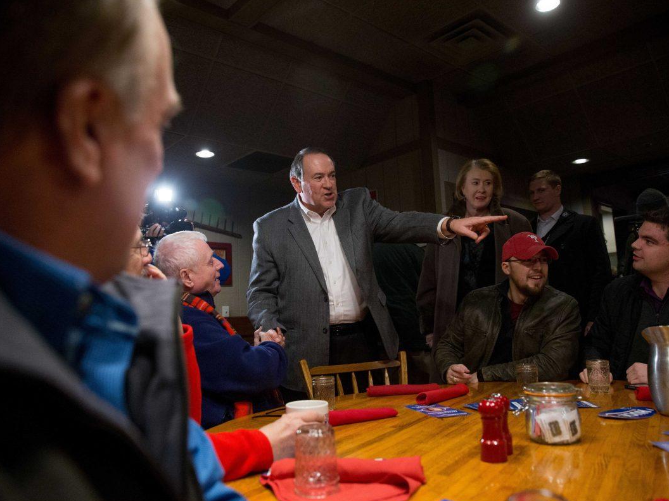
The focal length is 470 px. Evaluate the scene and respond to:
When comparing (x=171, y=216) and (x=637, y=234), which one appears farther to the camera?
(x=171, y=216)

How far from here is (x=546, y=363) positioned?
2.10 metres

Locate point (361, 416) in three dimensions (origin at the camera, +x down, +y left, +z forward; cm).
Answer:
(50, -8, 143)

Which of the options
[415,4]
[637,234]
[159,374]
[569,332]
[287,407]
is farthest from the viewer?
[415,4]

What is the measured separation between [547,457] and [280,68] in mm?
3901

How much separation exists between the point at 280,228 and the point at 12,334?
2.31 metres

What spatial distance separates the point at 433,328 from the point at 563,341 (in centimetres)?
99

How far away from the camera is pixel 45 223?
43 cm

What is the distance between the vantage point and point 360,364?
2106 mm

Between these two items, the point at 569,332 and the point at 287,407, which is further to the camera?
the point at 569,332

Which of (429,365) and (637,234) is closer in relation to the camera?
(637,234)

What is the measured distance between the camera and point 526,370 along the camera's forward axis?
181 cm

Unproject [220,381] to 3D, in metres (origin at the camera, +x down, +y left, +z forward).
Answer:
(0.47, 0.41, 1.70)

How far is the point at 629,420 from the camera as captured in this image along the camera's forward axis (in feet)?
4.25

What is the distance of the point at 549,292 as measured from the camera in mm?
2373

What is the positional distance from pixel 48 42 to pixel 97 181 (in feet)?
0.41

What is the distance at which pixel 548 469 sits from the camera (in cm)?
95

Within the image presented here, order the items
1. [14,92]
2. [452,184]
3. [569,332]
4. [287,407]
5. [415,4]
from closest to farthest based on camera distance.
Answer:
[14,92] → [287,407] → [569,332] → [415,4] → [452,184]

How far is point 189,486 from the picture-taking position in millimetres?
531

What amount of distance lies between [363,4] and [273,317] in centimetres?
237

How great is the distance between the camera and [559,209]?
351cm

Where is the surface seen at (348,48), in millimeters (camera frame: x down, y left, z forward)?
(-1708, -116, 3978)

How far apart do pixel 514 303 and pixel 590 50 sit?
9.59ft
